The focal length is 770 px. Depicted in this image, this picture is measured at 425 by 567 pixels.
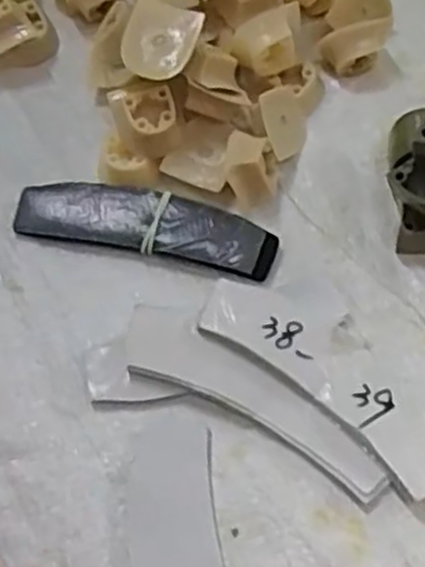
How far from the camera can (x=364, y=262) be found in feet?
1.486

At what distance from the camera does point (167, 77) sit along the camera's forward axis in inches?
17.46

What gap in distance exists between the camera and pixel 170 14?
450 millimetres

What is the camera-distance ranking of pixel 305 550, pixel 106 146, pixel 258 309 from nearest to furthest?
pixel 305 550 → pixel 258 309 → pixel 106 146

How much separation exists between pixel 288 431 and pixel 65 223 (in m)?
0.183

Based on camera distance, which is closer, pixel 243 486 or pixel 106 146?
pixel 243 486

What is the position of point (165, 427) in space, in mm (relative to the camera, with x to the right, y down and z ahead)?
(-25, 77, 413)

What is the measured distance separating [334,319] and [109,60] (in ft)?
0.746

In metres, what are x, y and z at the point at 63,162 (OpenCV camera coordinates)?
(-0.095, -0.077, 0.489)

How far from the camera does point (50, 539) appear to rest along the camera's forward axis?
1.256 feet

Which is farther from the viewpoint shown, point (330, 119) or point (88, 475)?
point (330, 119)

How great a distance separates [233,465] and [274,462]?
2.1 cm

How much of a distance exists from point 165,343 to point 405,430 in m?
0.135

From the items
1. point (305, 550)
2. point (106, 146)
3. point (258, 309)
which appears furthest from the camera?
point (106, 146)

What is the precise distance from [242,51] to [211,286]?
0.524ft

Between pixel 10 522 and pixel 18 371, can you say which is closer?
pixel 10 522

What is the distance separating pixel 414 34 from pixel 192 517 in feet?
1.233

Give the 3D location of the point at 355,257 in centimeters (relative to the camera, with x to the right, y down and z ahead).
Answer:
(8.5, -1.6, 45.4)

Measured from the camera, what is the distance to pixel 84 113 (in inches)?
20.11

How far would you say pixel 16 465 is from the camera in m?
0.403

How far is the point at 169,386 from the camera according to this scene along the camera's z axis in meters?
0.417

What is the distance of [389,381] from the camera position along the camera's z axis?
412 mm

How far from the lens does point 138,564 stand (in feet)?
1.242
